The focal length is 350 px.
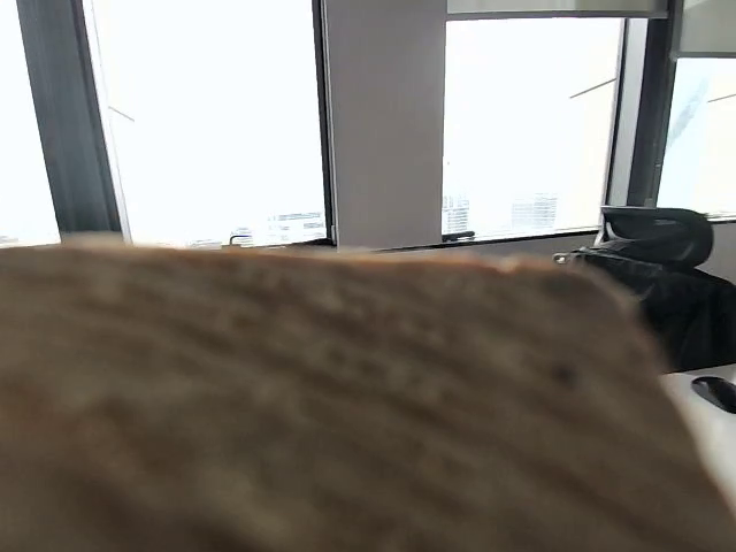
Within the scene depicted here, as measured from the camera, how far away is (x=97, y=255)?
2.76 inches

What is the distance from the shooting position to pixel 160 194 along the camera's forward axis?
1479 mm

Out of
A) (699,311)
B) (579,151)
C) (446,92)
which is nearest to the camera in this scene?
(699,311)

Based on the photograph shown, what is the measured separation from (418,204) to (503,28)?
83.7 cm

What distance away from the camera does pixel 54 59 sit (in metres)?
1.28

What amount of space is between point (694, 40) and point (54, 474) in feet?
7.86

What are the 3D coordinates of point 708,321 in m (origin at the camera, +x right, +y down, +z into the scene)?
(0.745, 0.051, 0.731)

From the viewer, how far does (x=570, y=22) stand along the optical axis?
1516mm

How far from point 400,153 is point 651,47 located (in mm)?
1228

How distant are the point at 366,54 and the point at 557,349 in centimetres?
156.6

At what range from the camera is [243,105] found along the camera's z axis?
4.701ft

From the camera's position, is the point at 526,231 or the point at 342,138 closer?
the point at 342,138

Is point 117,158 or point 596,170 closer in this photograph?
point 117,158

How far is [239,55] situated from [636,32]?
1722 millimetres

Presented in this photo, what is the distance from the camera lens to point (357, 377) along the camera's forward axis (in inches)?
2.45

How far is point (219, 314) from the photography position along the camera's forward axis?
0.07 m

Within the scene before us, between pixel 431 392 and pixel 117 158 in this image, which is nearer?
pixel 431 392

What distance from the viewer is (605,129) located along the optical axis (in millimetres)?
1670

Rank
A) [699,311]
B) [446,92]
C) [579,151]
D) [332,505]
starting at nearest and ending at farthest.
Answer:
[332,505]
[699,311]
[446,92]
[579,151]

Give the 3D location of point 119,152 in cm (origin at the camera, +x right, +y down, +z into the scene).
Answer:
(-96.7, -59.4, 143.0)

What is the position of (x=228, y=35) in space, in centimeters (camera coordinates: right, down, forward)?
(-49.9, -102.9, 136.9)

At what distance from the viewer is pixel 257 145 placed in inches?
57.94

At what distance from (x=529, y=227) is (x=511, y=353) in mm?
1889
